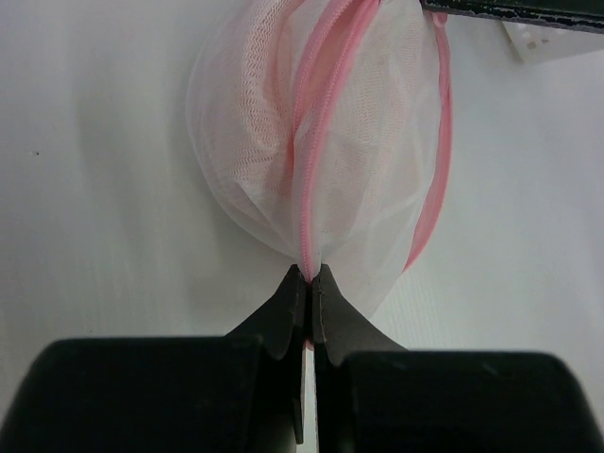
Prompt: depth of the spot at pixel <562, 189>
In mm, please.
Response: Roughly 372 mm.

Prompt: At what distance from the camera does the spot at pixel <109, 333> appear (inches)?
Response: Roughly 6.3 in.

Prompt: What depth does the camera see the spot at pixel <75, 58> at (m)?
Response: Roughly 0.168 m.

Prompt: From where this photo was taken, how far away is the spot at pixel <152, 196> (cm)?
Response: Roughly 17.7 cm.

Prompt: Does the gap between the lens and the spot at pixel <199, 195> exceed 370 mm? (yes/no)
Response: No.

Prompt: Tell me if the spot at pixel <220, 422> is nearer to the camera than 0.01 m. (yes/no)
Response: No.

